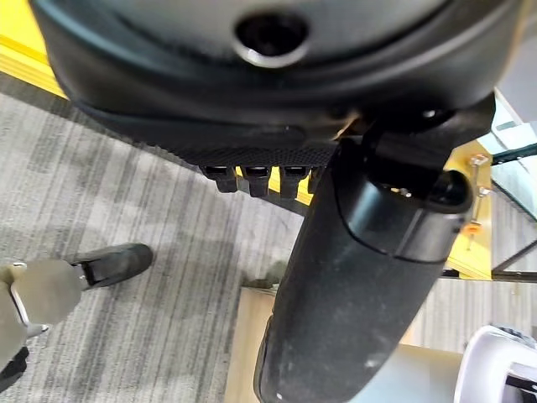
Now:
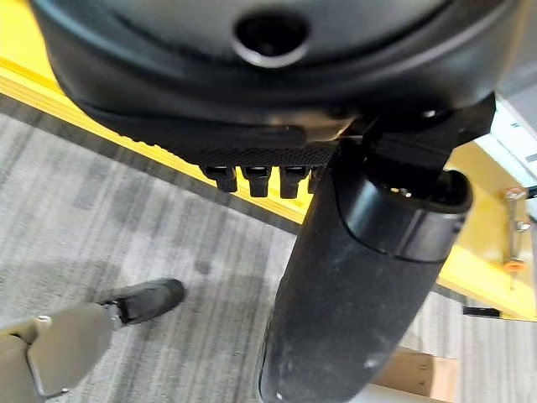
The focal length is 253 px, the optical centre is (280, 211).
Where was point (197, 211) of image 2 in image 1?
[162, 176]
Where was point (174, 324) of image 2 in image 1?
[144, 287]
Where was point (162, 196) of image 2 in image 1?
[123, 158]
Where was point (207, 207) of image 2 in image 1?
[173, 172]
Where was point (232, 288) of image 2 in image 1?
[203, 253]
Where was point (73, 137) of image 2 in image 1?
[22, 94]
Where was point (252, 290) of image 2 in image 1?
[223, 254]
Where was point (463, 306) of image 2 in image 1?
hidden
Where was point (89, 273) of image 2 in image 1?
[50, 237]
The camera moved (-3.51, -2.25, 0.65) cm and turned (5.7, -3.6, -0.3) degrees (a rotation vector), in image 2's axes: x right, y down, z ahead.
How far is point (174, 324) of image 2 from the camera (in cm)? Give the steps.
In image 1: (144, 287)
Lens distortion: small
Corrected for the turn = (144, 287) rotated by (-5.7, 3.6, 0.3) degrees = (159, 312)
Parallax in x = 159 - 174 = -15 px
Pixels from centre = 159 - 280 = -121 px
Depth = (focal length · move right - pixels from centre · move ahead) / parallax = (253 · (-3.51) - (-121) · 0.65) / (-15) = (-888.03 - (-78.65)) / (-15) = -809.38 / (-15) = 54.0 cm
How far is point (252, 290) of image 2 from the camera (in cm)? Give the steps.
In image 1: (223, 254)
Lens distortion: small
Corrected for the turn = (223, 254) rotated by (-5.7, 3.6, 0.3) degrees = (238, 279)
Parallax in x = 238 - 252 = -14 px
Pixels from centre = 238 - 280 = -42 px
Depth = (focal length · move right - pixels from centre · move ahead) / parallax = (253 · (-3.51) - (-42) · 0.65) / (-14) = (-888.03 - (-27.3)) / (-14) = -860.73 / (-14) = 61.5 cm
